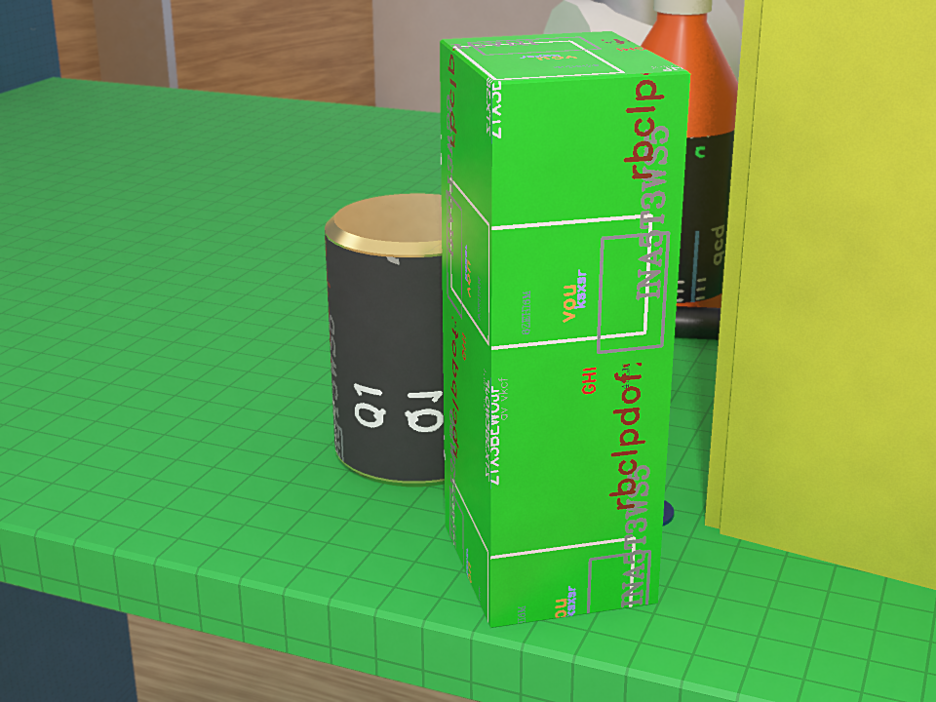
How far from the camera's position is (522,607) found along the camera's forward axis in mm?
483

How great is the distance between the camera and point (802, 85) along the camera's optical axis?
46.3 cm

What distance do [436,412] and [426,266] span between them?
2.54 inches

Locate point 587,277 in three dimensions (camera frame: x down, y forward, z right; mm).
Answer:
(-24, 438, 39)

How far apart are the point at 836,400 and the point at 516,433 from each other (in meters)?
0.13

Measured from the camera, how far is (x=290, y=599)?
0.51 metres

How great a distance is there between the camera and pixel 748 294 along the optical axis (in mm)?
500

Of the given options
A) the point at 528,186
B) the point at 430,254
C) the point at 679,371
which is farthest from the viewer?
the point at 679,371

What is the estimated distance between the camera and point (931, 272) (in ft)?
1.52

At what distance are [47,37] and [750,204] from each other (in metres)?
1.01

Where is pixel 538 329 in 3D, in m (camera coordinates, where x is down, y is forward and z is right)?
(-0.007, 0.441, 0.023)

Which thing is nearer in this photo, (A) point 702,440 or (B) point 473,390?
(B) point 473,390

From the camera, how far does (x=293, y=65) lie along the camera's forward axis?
429.4cm

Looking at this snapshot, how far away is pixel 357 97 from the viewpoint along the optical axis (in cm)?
450.4

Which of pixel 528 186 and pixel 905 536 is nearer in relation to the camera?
pixel 528 186

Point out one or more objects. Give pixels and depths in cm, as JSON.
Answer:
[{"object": "can", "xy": [387, 337], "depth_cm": 54.8}]

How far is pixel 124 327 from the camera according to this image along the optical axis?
0.74m

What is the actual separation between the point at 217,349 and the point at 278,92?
369.0 cm
